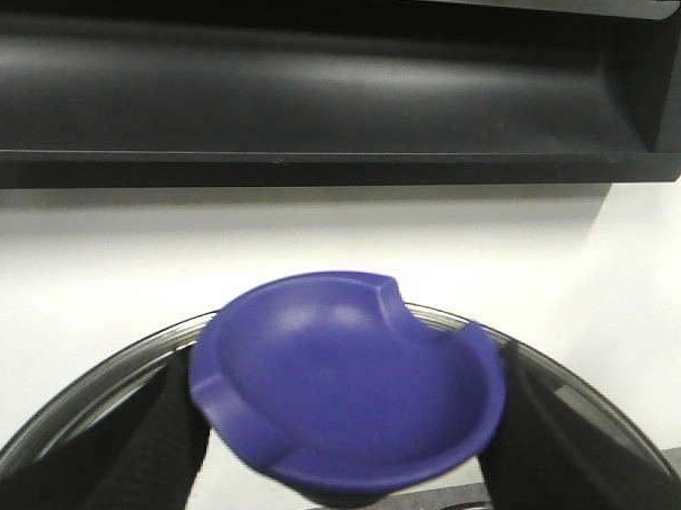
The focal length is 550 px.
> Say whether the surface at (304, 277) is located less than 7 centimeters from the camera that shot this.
No
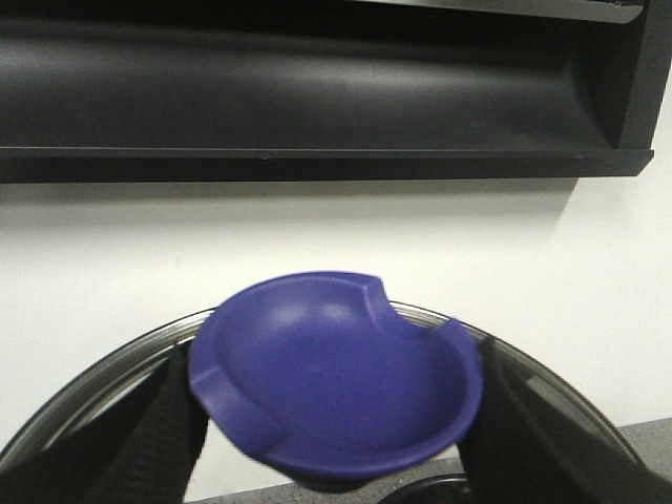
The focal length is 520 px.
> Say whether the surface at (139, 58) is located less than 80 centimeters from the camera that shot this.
Yes
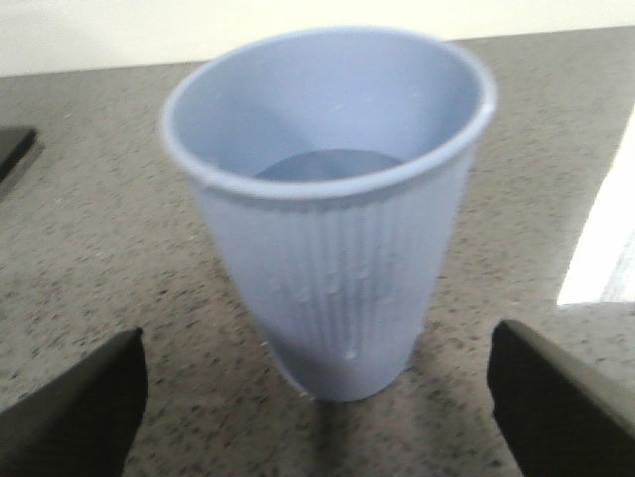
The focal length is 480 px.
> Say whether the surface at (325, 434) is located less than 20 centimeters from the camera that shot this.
Yes
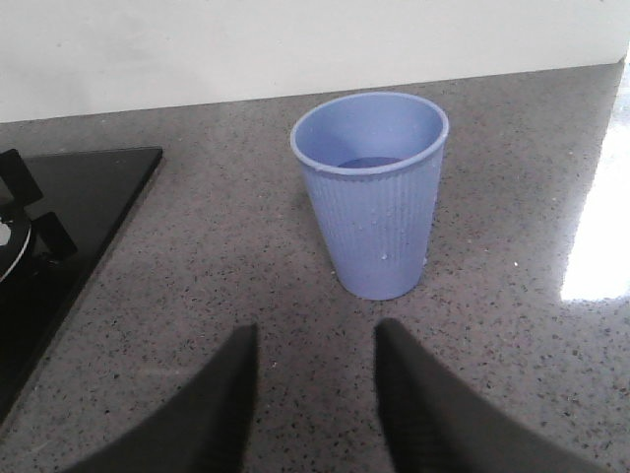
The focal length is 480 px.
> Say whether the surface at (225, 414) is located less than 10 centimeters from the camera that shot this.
Yes
